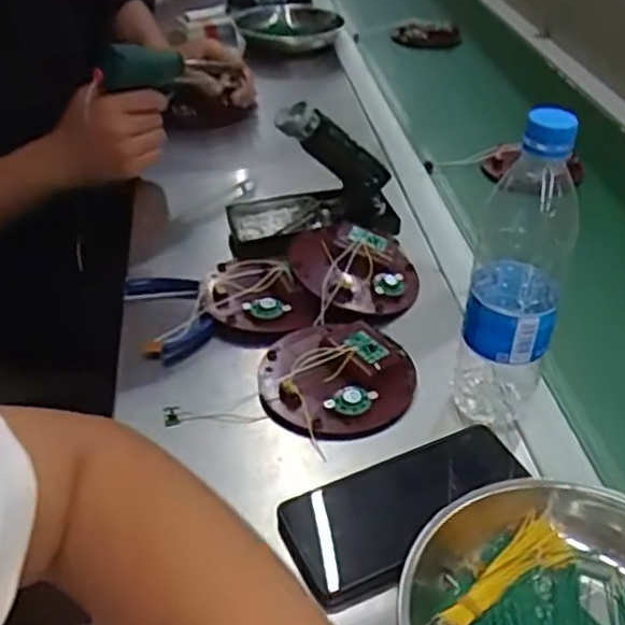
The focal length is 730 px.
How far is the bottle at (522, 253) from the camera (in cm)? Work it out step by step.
Edges: (561, 108), (479, 423)
Actual span ≈ 22.1 cm
Span in pixels = sqrt((561 - 479)^2 + (423 - 108)^2) = 325 px
Depth = focal length * actual span / span in pixels = 730 * 22.1 / 325 = 49.6 cm
